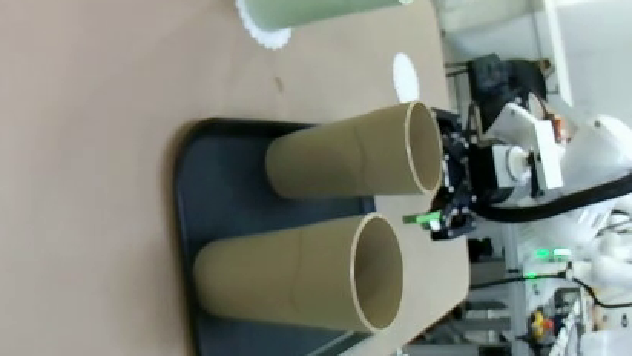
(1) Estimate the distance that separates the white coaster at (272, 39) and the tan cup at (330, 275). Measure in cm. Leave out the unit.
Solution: 32
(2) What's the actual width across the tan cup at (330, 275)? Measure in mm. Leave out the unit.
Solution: 71
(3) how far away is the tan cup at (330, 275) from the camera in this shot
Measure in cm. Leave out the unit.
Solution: 37
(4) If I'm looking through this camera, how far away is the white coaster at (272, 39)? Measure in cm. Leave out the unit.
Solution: 58
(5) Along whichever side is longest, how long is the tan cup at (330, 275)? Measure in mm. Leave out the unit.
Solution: 166
